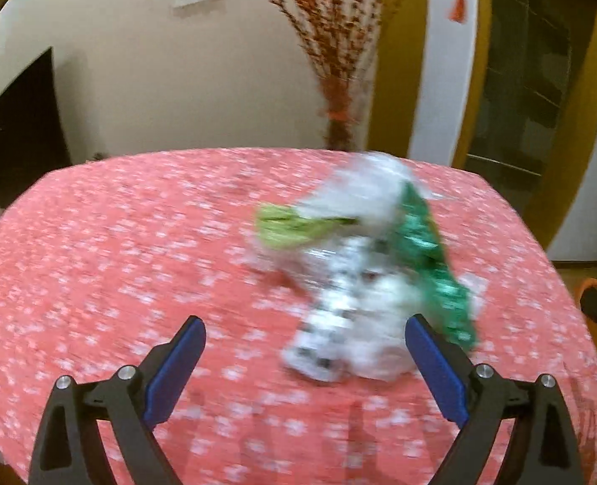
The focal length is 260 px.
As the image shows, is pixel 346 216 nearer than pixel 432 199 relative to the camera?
Yes

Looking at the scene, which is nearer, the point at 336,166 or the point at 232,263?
the point at 232,263

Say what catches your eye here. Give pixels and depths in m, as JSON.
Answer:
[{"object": "shiny green wrapper", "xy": [430, 269], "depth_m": 0.167}, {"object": "red flowered tabletop", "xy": [98, 248], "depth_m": 0.241}]

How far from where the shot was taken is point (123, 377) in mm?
60

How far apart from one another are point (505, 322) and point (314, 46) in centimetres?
52.7

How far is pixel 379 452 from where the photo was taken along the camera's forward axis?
4.36 inches

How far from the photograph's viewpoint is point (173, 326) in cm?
17.7

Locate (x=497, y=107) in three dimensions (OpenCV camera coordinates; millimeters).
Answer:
(1019, -712, 898)

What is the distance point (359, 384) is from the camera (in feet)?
0.486

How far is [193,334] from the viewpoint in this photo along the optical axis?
9.7cm

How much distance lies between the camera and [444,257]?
0.168 metres

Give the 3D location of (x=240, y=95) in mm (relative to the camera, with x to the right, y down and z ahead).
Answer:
(-200, -506, 771)

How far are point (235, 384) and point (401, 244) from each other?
15.0 cm

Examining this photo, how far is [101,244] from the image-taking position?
0.811 feet

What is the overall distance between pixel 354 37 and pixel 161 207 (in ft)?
1.554

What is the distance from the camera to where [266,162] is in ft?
1.328

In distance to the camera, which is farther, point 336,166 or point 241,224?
point 336,166

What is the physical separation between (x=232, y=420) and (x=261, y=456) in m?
0.029
